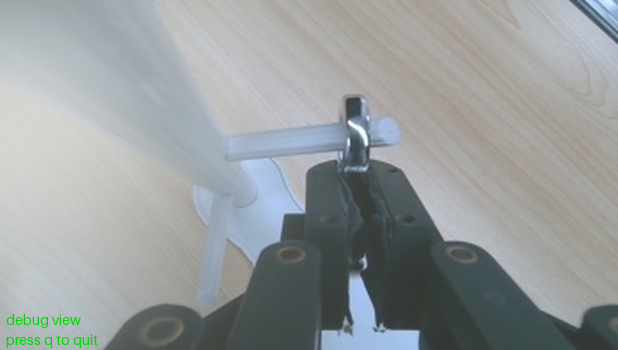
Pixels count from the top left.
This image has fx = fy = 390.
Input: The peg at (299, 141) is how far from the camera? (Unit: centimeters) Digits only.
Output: 9.6
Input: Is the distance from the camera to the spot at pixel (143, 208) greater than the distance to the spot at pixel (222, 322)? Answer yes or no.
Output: yes
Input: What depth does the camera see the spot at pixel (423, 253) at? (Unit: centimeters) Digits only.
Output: 7.7
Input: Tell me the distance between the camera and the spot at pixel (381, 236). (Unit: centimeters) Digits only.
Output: 8.3
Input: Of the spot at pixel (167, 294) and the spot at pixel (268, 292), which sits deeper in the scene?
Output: spot at pixel (167, 294)
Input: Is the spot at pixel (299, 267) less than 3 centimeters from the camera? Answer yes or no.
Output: no
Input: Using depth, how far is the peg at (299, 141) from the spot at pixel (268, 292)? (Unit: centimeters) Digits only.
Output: 4.4
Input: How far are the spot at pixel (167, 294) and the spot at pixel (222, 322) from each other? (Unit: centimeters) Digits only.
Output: 19.8
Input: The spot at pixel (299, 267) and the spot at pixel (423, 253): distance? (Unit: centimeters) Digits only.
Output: 2.6
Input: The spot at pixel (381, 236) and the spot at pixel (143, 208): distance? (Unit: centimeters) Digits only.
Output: 20.7
